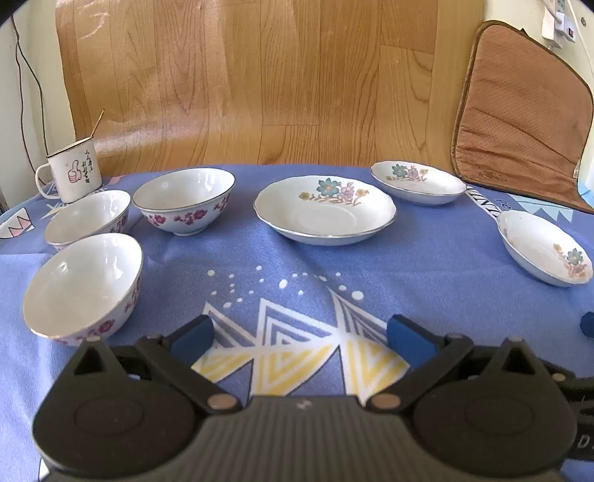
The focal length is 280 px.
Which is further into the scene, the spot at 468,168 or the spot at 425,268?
The spot at 468,168.
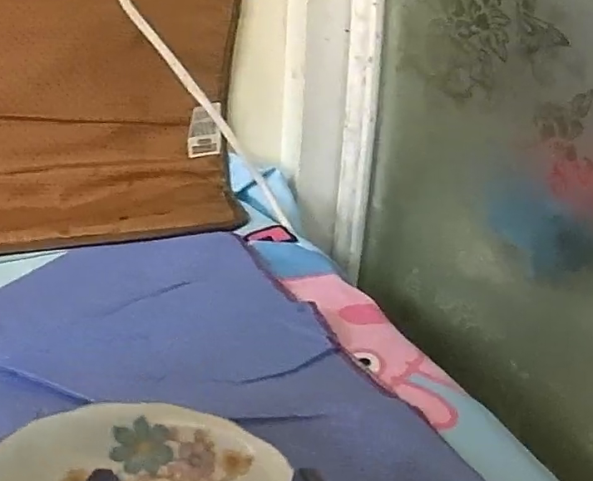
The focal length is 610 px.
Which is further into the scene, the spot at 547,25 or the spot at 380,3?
The spot at 380,3.
